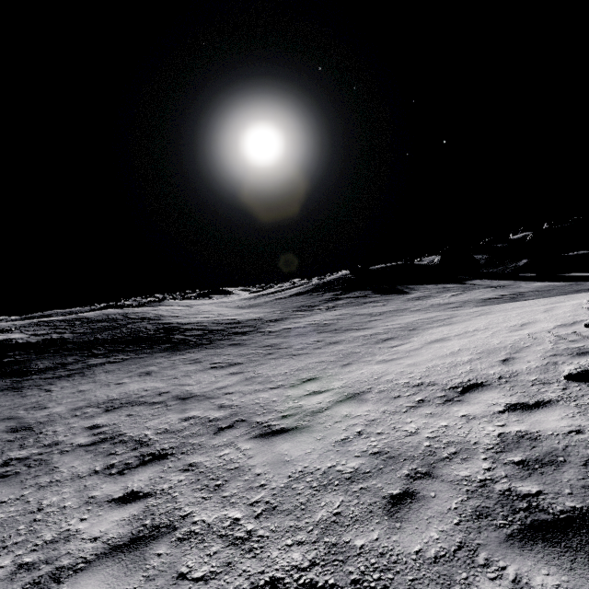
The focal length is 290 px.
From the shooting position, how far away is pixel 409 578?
2.34 meters

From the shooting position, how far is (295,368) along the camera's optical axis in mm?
9500

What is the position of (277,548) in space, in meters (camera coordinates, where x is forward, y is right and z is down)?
(2.97, -0.17, 2.56)

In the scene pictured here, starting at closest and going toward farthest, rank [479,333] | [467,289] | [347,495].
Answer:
[347,495]
[479,333]
[467,289]

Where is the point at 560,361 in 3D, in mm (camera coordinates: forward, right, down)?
(5043, 4547, 1143)

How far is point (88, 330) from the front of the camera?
21.7 m

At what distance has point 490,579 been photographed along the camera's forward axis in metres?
2.17

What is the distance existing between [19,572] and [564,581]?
5402mm

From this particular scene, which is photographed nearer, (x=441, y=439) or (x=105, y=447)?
(x=441, y=439)

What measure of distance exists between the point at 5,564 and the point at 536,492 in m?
6.05

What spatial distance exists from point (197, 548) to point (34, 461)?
5.50 m

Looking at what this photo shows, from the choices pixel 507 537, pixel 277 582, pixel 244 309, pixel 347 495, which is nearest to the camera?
pixel 507 537

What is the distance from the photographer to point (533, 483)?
9.21 feet

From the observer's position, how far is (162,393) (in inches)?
368

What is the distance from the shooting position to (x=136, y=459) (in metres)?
5.61

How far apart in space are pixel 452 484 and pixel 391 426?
1.42m

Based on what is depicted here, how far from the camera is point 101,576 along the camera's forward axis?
311 centimetres

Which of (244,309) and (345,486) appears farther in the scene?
(244,309)

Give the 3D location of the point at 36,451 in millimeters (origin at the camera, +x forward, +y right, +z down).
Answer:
(6750, -5917, 3596)

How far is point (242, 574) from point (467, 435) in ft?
9.69

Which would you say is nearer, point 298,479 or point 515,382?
point 298,479

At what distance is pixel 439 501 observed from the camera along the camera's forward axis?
2.93 meters

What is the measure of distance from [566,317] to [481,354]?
8.97ft
